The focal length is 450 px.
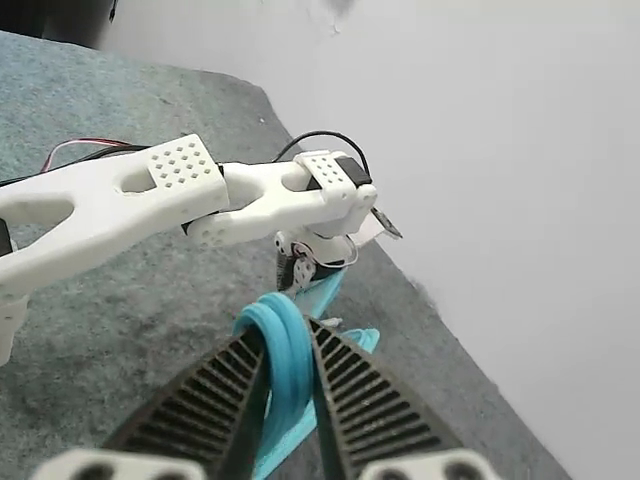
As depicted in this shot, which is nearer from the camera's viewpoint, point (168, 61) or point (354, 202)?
point (354, 202)

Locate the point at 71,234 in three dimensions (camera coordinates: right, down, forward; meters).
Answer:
(-0.128, -0.003, 0.224)

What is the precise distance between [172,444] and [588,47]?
1.861 ft

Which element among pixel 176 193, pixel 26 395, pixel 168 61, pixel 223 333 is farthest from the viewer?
pixel 168 61

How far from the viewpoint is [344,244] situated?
1.294 feet

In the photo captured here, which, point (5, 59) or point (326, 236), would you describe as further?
point (5, 59)

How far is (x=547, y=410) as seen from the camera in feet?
1.829

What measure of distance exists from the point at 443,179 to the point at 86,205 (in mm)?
474

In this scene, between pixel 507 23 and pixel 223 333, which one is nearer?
pixel 223 333

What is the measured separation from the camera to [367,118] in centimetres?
68.2

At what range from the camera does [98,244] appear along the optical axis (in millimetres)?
227

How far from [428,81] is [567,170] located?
8.51 inches

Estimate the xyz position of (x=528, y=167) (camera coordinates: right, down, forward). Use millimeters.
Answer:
(237, -87, 541)

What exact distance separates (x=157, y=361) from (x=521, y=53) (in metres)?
0.513

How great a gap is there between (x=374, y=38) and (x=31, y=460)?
63.0cm

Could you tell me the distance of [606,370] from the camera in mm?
512

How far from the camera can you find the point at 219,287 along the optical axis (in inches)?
18.18

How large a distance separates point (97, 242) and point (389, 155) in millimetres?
498

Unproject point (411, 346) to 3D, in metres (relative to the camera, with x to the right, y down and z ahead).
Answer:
(0.099, 0.130, 0.552)

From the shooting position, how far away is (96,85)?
1.953 ft

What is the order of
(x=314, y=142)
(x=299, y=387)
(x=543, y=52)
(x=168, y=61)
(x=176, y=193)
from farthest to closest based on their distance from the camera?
(x=168, y=61) > (x=314, y=142) > (x=543, y=52) > (x=176, y=193) > (x=299, y=387)

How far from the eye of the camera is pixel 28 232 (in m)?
0.392

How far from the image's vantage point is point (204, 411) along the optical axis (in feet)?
0.288
